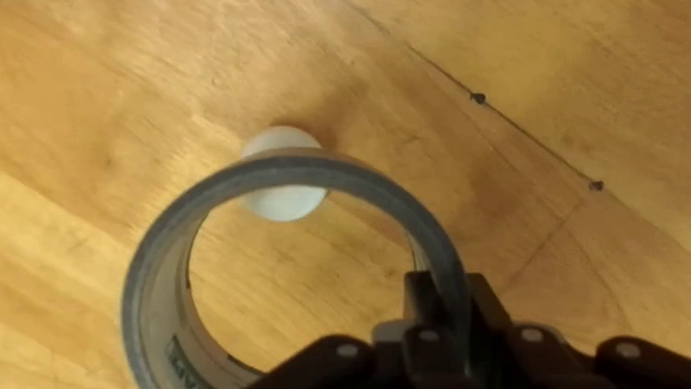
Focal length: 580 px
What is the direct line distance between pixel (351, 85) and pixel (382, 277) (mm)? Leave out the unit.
93

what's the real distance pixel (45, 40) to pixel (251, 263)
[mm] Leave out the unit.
133

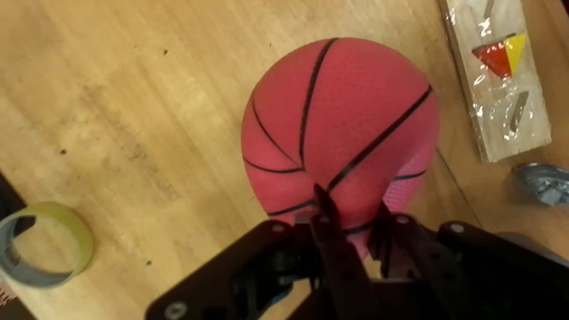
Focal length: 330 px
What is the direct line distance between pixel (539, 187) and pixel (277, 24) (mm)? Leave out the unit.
261

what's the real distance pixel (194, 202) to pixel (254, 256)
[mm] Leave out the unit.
233

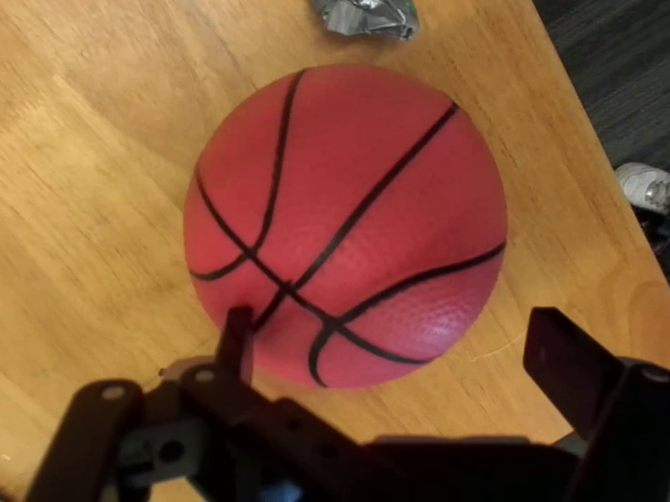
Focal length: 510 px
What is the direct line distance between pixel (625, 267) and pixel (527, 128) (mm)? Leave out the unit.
121

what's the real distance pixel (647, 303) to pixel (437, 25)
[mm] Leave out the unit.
236

